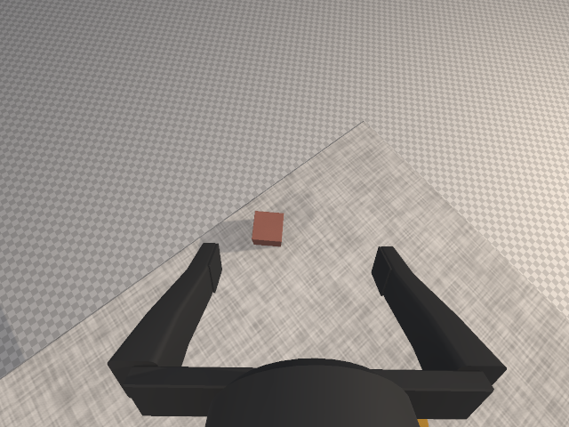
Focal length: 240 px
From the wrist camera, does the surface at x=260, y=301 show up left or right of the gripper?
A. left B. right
A
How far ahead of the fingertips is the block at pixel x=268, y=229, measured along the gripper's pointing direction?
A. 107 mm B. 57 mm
A
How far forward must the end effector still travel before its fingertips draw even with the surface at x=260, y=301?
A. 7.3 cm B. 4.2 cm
A
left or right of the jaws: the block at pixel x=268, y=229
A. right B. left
B
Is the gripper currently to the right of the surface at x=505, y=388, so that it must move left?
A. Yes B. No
B
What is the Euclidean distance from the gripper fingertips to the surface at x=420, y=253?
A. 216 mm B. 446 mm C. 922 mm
A
